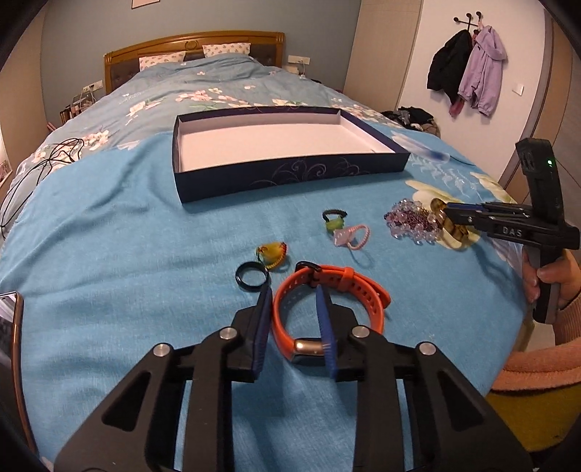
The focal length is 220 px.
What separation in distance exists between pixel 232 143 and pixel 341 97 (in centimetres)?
102.0

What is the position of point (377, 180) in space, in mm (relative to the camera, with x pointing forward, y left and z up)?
(259, -104, 67)

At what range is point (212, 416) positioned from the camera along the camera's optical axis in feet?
0.129

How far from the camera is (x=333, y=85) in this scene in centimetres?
223.7

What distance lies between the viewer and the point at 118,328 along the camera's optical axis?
98 mm

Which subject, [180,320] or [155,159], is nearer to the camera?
[180,320]

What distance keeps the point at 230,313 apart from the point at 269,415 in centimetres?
6.4

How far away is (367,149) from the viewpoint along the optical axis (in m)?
0.325

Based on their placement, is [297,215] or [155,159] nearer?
[297,215]

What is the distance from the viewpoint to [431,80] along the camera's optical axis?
1169 millimetres

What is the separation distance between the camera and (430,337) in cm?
12.5

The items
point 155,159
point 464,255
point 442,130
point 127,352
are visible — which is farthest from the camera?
point 442,130

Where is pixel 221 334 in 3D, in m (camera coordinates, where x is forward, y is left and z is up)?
(0.073, 0.026, -0.037)

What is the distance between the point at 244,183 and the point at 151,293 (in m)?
0.127

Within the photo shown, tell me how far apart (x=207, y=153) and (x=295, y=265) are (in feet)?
0.615

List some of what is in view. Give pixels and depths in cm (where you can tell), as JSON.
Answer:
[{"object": "orange watch band", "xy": [363, 287]}, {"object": "open dark tray", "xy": [291, 174], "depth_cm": 21.7}]

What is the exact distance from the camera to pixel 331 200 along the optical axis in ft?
0.710

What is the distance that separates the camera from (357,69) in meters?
1.962
